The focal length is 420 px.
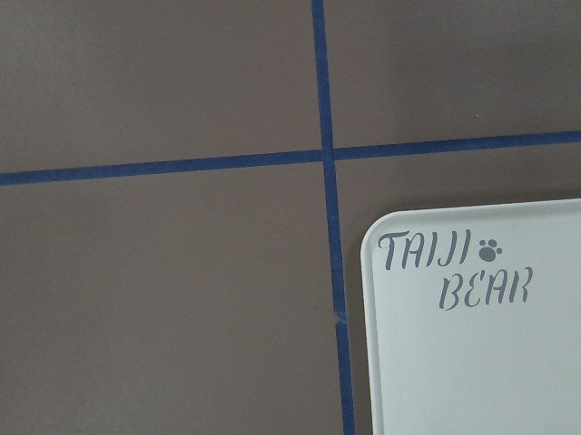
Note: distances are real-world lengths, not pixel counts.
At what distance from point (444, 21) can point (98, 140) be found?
1.000 ft

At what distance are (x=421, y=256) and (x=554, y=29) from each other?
0.733 feet

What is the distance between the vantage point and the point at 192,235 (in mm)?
351

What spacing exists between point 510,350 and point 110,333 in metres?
0.336

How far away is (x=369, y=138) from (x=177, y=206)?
0.170 meters

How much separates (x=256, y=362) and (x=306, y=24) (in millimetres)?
285

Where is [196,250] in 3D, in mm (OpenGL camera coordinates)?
(-79, -26, -352)

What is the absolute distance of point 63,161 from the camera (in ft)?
1.143

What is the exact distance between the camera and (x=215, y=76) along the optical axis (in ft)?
1.149

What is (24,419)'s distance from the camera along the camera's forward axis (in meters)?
0.350

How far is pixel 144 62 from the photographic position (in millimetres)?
349

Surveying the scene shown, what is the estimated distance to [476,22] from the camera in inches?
13.94

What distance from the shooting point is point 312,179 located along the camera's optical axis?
0.353m

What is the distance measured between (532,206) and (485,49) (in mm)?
138

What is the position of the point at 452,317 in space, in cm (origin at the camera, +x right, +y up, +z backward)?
(13.6, -8.2, -35.5)

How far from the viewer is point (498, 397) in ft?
1.168

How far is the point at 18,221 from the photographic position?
1.143 feet

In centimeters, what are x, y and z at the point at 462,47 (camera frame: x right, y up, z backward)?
(14.4, 14.5, -35.4)
